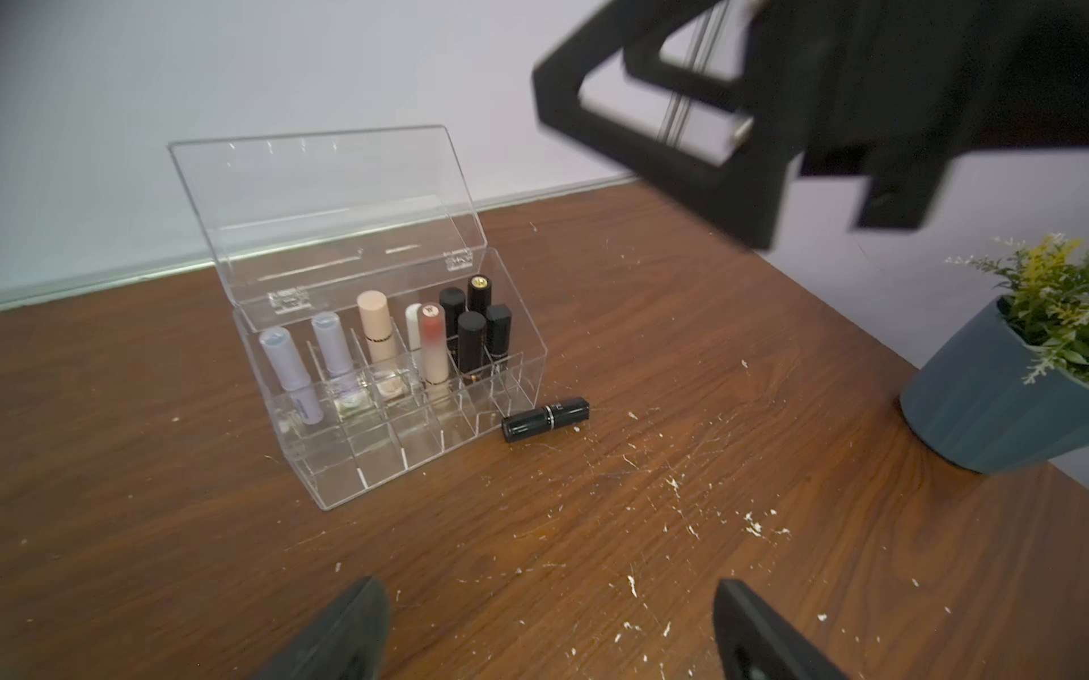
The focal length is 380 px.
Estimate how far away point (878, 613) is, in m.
0.287
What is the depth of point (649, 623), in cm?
25.5
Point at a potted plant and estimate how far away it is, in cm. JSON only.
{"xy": [996, 400], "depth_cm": 33.4}
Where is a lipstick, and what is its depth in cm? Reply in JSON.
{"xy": [539, 421], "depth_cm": 31.9}
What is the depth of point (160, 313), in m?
0.346
